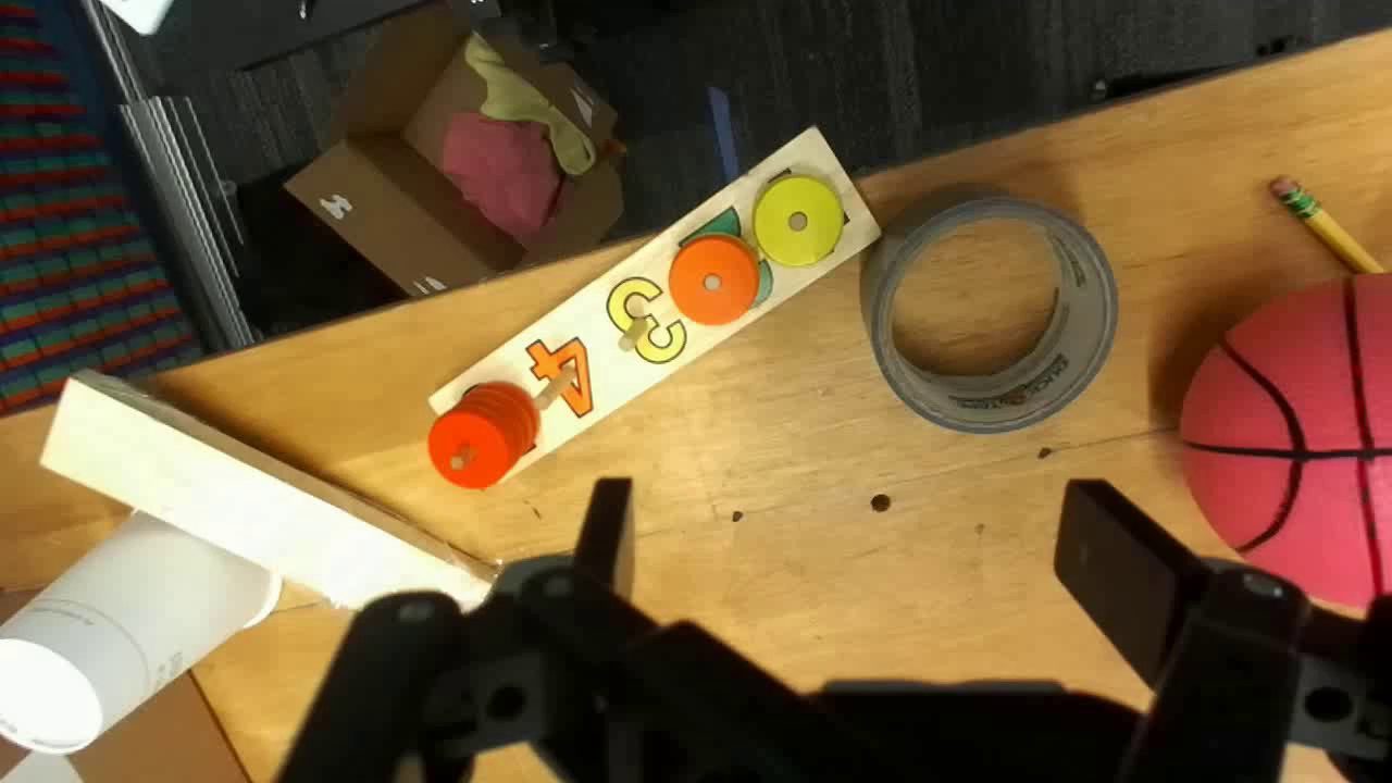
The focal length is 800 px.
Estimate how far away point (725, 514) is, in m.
0.40
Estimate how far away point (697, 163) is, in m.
1.19
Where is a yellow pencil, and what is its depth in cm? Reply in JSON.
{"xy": [1288, 191], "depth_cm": 31.3}
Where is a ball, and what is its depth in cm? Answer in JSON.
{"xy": [1288, 400], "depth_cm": 26.7}
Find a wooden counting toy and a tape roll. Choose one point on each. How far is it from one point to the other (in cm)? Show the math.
Wooden counting toy: pixel (785, 224), depth ~ 32.1 cm
Tape roll: pixel (1003, 400), depth ~ 32.6 cm
Difference in the image plane ~ 11.4 cm
Depth difference = 32.6 - 32.1 = 0.5 cm
Straight-line distance = sqrt(difference in the image plane**2 + depth difference**2) = sqrt(11.4**2 + 0.5**2) = 11.4 cm
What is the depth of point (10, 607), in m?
0.44
